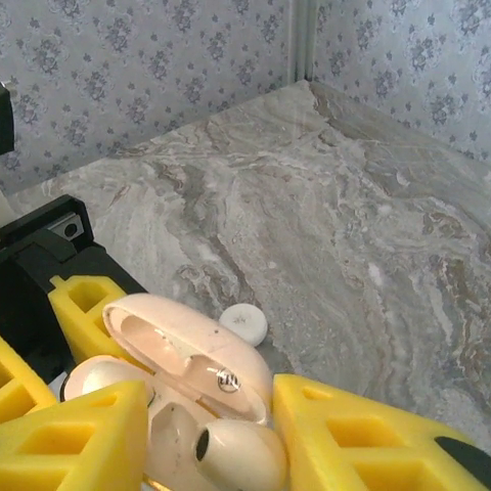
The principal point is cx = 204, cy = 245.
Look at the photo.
what's the x/y/z offset of the earbud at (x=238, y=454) from the fingertips in millimeters? camera axes: x right, y down, z forward

(5, 5, -17)

Give the vector from the gripper fingertips to the small white round disc in millimeters, in the camera frame with x right, y down, z forward.

(40, 38, 305)

